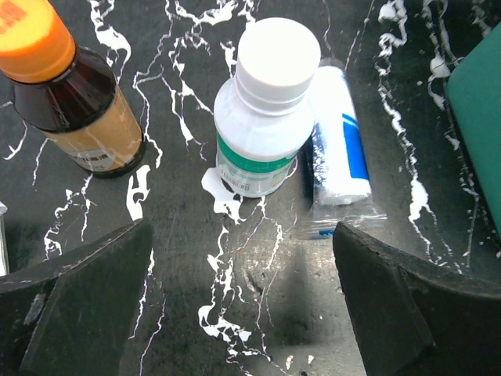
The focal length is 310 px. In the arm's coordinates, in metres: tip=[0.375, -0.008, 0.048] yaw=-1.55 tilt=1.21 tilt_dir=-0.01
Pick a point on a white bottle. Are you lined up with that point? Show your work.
White bottle: pixel (266, 117)
Spot straight below the gripper: (237, 241)
Error right in the picture ≈ 0.007 m
Error up in the picture ≈ 0.036 m
Picture right, in the arm's axes = (cos(yaw), sin(yaw)) = (cos(-1.55), sin(-1.55)) = (0.021, -1.000)
Picture up, in the arm's axes = (-sin(yaw), cos(yaw)) = (1.000, 0.021)
Move = error right × picture right + error up × picture up = 0.007 × (0.021, -1.000) + 0.036 × (1.000, 0.021) = (0.036, -0.006) m
New position = tip + move = (0.375, -0.008) + (0.036, -0.006) = (0.411, -0.014) m
Distance to move = √(0.036² + (-0.006)²) = 0.036 m
Lined up (within 0.02 m)? 0.036 ≥ 0.02, so no
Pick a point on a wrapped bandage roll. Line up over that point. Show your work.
Wrapped bandage roll: pixel (337, 141)
Spot straight below the gripper: (237, 241)
Error right in the picture ≈ 0.054 m
Error up in the picture ≈ 0.053 m
Picture right, in the arm's axes = (cos(yaw), sin(yaw)) = (cos(-1.55), sin(-1.55)) = (0.021, -1.000)
Picture up, in the arm's axes = (-sin(yaw), cos(yaw)) = (1.000, 0.021)
Move = error right × picture right + error up × picture up = 0.054 × (0.021, -1.000) + 0.053 × (1.000, 0.021) = (0.054, -0.053) m
New position = tip + move = (0.375, -0.008) + (0.054, -0.053) = (0.429, -0.061) m
Distance to move = √(0.054² + (-0.053)²) = 0.076 m
Lined up to begin with (within 0.02 m)? 0.076 ≥ 0.02, so no
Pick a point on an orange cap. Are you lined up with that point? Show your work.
Orange cap: pixel (35, 43)
Spot straight below the gripper: (237, 241)
Error right in the picture ≈ -0.074 m
Error up in the picture ≈ 0.050 m
Picture right, in the arm's axes = (cos(yaw), sin(yaw)) = (cos(-1.55), sin(-1.55)) = (0.021, -1.000)
Picture up, in the arm's axes = (-sin(yaw), cos(yaw)) = (1.000, 0.021)
Move = error right × picture right + error up × picture up = -0.074 × (0.021, -1.000) + 0.050 × (1.000, 0.021) = (0.048, 0.075) m
New position = tip + move = (0.375, -0.008) + (0.048, 0.075) = (0.423, 0.067) m
Distance to move = √(0.048² + 0.075²) = 0.089 m
Lined up (within 0.02 m)? 0.089 ≥ 0.02, so no
